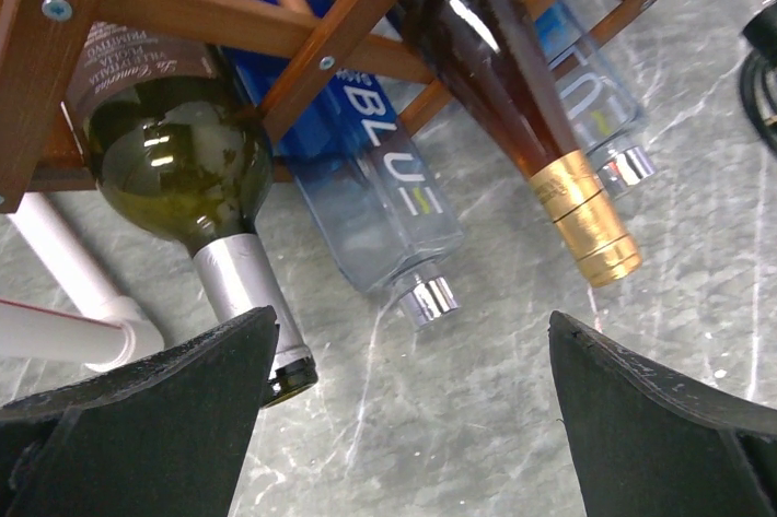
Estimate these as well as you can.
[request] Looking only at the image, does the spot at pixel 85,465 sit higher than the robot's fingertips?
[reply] No.
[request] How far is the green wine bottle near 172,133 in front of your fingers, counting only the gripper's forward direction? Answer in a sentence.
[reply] Depth-wise, along the approach, the green wine bottle near 172,133 lies in front of the fingers by 7.7cm.
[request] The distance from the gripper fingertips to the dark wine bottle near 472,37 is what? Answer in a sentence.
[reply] The distance separating the dark wine bottle near 472,37 from the fingertips is 15.2cm.
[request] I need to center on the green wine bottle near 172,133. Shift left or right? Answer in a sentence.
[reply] To center on the green wine bottle near 172,133, the arm must translate left.
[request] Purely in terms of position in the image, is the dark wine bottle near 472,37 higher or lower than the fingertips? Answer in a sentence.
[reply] The dark wine bottle near 472,37 is higher in the image.
